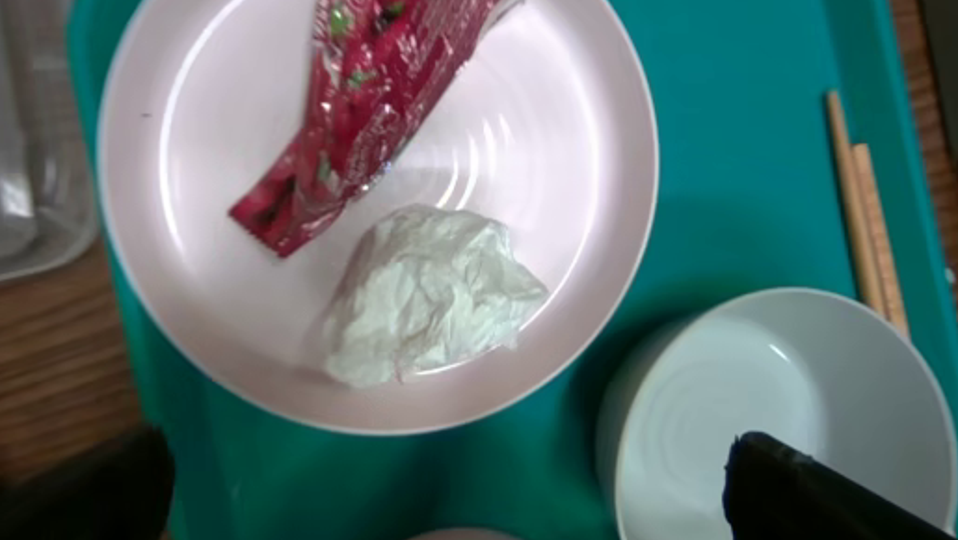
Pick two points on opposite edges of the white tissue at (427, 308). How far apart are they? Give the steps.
Physical span ≈ 5.5 cm
Opposite edges: (392, 212), (449, 366)
Span in the image = √((449 − 392)² + (366 − 212)²) = 164 px
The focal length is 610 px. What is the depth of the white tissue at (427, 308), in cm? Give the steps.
Depth = focal length × physical span / span in the image = 610 × 5.5 / 164 = 20.5 cm
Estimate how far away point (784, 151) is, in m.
0.24
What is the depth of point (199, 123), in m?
0.21
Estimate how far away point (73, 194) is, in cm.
20.5
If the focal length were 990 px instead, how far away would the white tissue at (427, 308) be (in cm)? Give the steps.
Depth = focal length × physical span / span in the image = 990 × 5.5 / 164 = 33.2 cm
